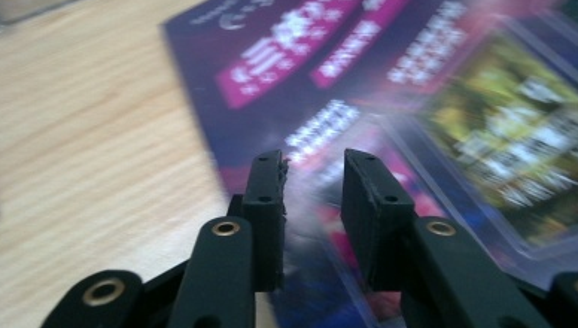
- Estimate, in the real 3D scene, the distance from the surface at (255, 20) to the surface at (0, 282).
- About 5.9 inches.
- Which object has the greater depth, the surface at (352, 285) or the surface at (79, 120)?
- The surface at (79, 120).
- Determine whether the surface at (60, 27) or the surface at (255, 20) is closer to the camera.
- The surface at (255, 20).
- Work out how far the surface at (416, 225) is from the camera's viewpoint.
- About 2.7 inches.
